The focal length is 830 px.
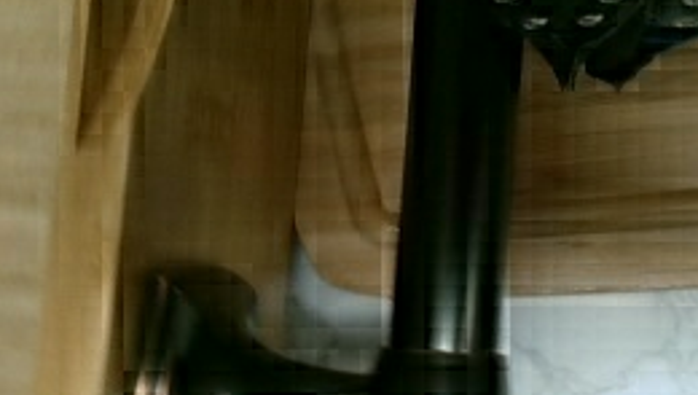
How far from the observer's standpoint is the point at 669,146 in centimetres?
21.1

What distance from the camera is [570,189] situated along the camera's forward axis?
215mm

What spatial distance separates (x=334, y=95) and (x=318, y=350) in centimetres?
7.1

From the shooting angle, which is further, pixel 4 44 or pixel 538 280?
pixel 4 44

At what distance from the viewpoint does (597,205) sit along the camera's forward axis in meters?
0.213

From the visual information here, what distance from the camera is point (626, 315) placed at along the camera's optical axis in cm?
21.7

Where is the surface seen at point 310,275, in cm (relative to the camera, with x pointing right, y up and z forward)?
(-1.1, -2.2, 23.3)

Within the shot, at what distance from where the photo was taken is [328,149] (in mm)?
225

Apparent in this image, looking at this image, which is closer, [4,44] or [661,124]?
[661,124]

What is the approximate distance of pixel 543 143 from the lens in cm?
21.7

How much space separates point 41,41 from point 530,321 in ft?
0.526

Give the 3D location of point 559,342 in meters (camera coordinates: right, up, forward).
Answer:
(0.057, -0.039, 0.220)

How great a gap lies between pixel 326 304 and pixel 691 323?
0.325 feet

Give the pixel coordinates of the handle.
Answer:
(449,253)

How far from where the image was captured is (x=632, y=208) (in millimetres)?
212

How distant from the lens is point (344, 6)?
230 millimetres

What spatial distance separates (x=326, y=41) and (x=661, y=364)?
0.125m
